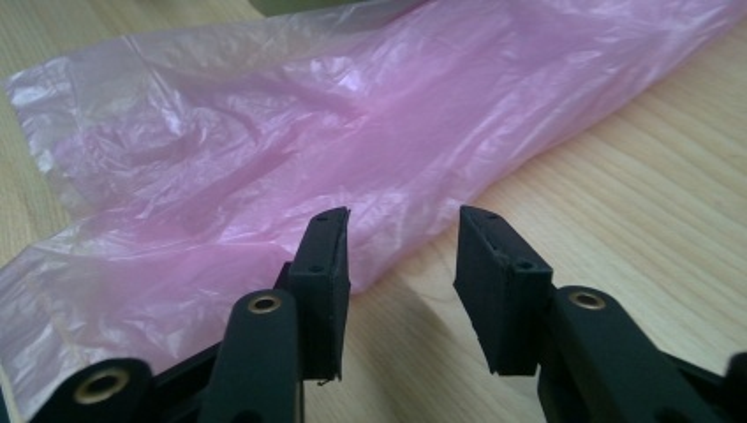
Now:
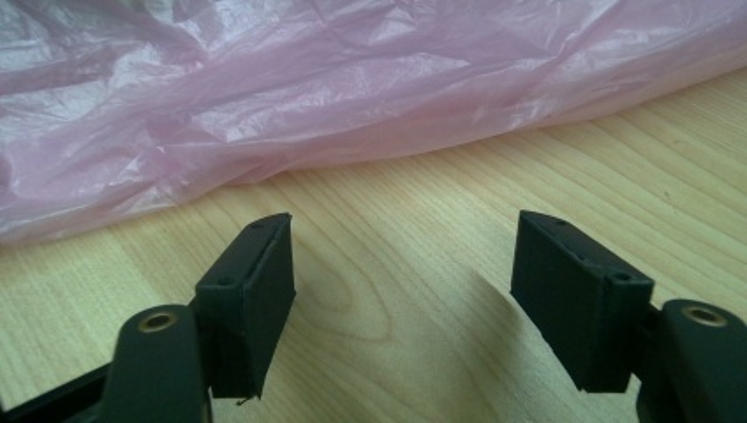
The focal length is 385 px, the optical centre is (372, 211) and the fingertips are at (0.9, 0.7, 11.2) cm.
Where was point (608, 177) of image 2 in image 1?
[659, 182]
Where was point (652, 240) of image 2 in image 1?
[699, 243]
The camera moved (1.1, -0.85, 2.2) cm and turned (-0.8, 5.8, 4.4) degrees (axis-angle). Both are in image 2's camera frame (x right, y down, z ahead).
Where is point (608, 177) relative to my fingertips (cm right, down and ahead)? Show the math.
Match in image 1: (659, 182)
Lens distortion: small
With the camera's turn undone = (659, 182) rotated by (0.8, -5.8, -4.4) degrees = (600, 160)
Shift in y = 160 − 177 = -17 px
Pixels from centre = 160 − 211 = -51 px
Depth = (focal length × move down − pixels from centre × move ahead) / shift = (385 × (-0.85) − (-51) × 2.2) / (-17) = (-327.25 − (-112.2)) / (-17) = -215.05 / (-17) = 12.7 cm
Right of the camera = (x − centre x) × depth / focal length = (608 − 372) × 12.7 / 385 = 7.8 cm
Down from the camera = (y − centre y) × depth / focal length = (177 − 211) × 12.7 / 385 = -1.1 cm
Offset = (right, down, depth) − fingertips = (7.8, -1.1, 12.7) − (0.9, 0.7, 11.2) = (6.9, -1.8, 1.5) cm
Would closing now pinch that exact spot? no
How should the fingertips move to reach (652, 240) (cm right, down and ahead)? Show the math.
Match in image 1: (699, 243)
Lens distortion: small
With the camera's turn undone = (699, 243) rotated by (0.8, -5.8, -4.4) degrees = (638, 214)
Shift in y = 214 − 240 = -26 px
Pixels from centre = 214 − 211 = 3 px
Depth = (focal length × move down − pixels from centre × move ahead) / shift = (385 × (-0.85) − 3 × 2.2) / (-26) = (-327.25 − 6.6) / (-26) = -333.85 / (-26) = 12.8 cm
Right of the camera = (x − centre x) × depth / focal length = (652 − 372) × 12.8 / 385 = 9.3 cm
Down from the camera = (y − centre y) × depth / focal length = (240 − 211) × 12.8 / 385 = 1.0 cm
Offset = (right, down, depth) − fingertips = (9.3, 1.0, 12.8) − (0.9, 0.7, 11.2) = (8.4, 0.3, 1.6) cm
Would closing now pinch that exact spot? no
